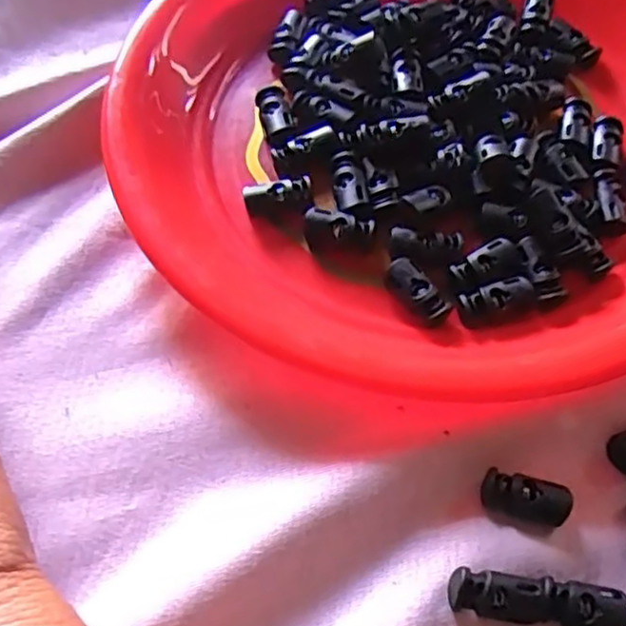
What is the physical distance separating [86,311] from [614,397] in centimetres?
19.3

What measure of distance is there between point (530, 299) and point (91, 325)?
162mm

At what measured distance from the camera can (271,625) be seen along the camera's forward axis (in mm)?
205

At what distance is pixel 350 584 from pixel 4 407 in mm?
133

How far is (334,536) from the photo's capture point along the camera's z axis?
0.21 m

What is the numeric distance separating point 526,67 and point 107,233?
194 mm

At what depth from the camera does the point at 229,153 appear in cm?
30.1

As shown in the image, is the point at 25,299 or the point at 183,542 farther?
the point at 25,299

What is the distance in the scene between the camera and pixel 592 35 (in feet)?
1.06

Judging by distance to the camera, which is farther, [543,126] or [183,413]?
[543,126]

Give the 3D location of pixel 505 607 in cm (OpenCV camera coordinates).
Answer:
(5.8, 8.8, 20.0)

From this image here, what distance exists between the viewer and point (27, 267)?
0.880 feet

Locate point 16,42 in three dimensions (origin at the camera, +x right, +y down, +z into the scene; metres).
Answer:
(-0.137, -0.124, 0.328)

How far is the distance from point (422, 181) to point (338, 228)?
0.04 metres

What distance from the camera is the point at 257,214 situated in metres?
0.28

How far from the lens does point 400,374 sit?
220 millimetres

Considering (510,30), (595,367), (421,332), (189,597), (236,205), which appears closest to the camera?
(189,597)

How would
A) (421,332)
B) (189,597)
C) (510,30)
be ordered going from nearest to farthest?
(189,597) → (421,332) → (510,30)

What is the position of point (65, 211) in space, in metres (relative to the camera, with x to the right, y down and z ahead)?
(-0.100, -0.040, 0.283)

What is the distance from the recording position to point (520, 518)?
0.714 feet

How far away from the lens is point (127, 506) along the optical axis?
222mm

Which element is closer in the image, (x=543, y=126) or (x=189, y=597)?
(x=189, y=597)
